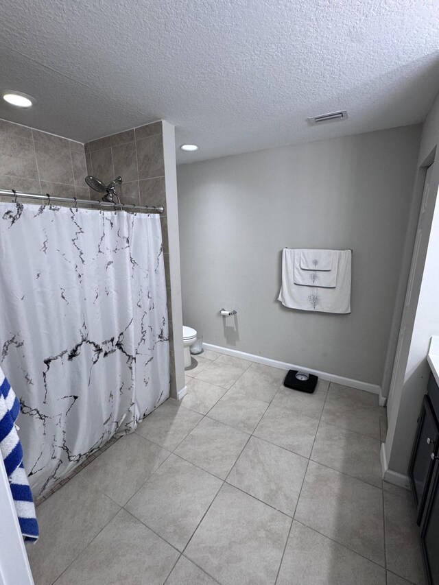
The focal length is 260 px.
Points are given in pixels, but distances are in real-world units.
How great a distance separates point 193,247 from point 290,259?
3.81ft

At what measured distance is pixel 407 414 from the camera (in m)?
1.43

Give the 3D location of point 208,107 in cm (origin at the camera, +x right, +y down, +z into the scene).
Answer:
(-7, -114, 161)

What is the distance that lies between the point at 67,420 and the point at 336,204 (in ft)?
8.17

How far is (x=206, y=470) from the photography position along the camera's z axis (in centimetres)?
163

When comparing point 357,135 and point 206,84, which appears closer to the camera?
point 206,84

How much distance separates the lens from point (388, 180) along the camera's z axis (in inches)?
78.4

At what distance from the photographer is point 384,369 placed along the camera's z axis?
225cm

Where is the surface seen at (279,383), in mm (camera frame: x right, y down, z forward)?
(582, 885, 2537)

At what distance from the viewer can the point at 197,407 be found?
222cm

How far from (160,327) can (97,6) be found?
1729 millimetres

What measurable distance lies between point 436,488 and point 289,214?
6.74 ft

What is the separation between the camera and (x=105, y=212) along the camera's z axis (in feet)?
5.29

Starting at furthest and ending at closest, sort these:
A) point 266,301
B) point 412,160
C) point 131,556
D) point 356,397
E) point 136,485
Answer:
point 266,301 > point 356,397 > point 412,160 > point 136,485 > point 131,556

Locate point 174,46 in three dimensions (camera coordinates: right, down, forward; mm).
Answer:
(-187, -1023, 1087)

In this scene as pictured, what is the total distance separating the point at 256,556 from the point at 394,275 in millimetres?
2030

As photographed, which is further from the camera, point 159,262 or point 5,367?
point 159,262

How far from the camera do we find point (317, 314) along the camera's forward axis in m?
2.48

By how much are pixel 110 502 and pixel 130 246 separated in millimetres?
1506

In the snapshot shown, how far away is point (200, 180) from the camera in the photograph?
2803mm

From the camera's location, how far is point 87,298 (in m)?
1.55

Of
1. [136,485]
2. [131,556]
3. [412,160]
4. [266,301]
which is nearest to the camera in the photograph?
[131,556]

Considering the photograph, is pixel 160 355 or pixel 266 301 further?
pixel 266 301
